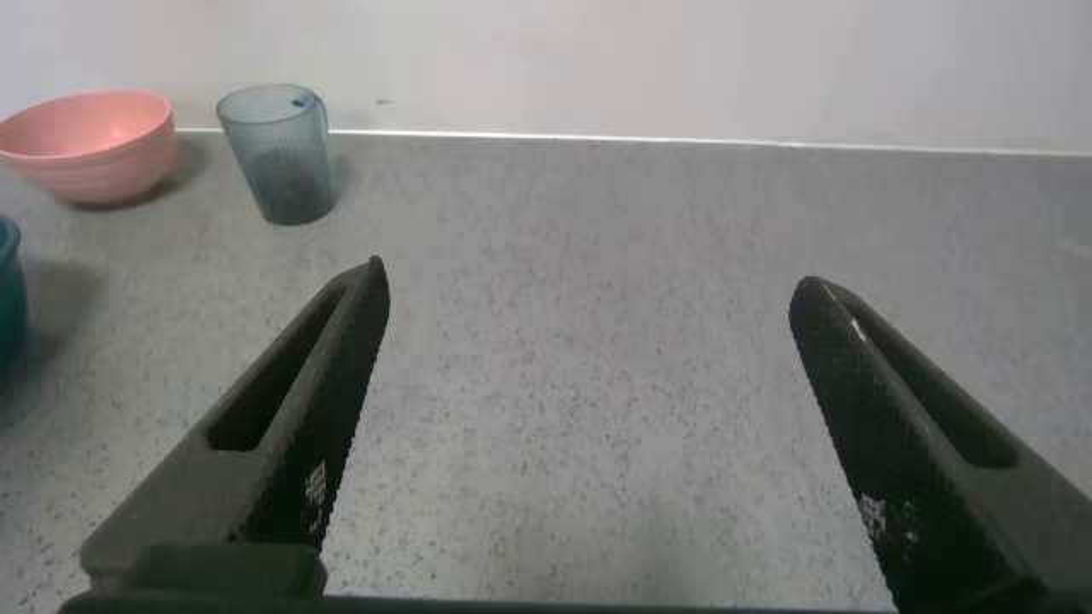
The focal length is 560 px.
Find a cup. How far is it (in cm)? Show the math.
Pixel: (280, 154)
Opposite edges: (262, 85), (311, 220)
Apparent size = sqrt((311 - 262)**2 + (220 - 85)**2) = 144 px
Actual size ~ 13.2 cm
Depth = focal length * actual size / apparent size = 560 * 13.2 / 144 = 51.3 cm
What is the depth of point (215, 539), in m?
0.062
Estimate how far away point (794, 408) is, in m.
0.400
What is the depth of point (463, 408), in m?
0.387
